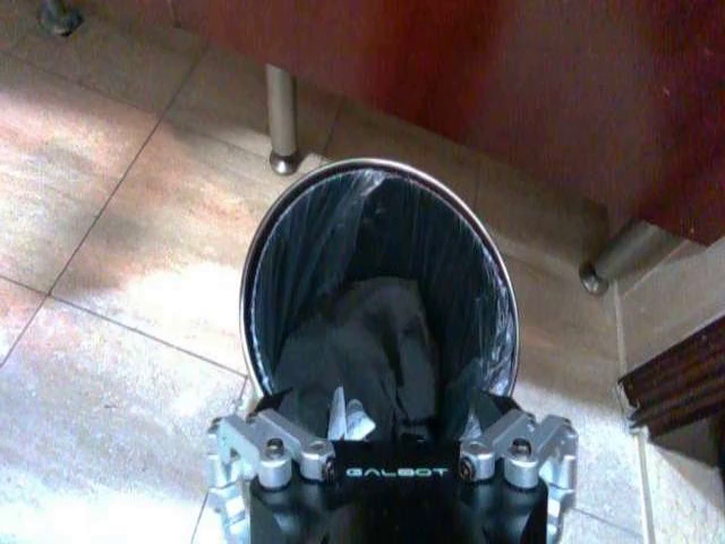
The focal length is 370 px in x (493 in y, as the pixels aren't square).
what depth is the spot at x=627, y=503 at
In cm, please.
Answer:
Around 52.8 cm
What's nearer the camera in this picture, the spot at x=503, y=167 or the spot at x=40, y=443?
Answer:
The spot at x=40, y=443
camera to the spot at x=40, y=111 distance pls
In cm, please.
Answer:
Around 63.6 cm
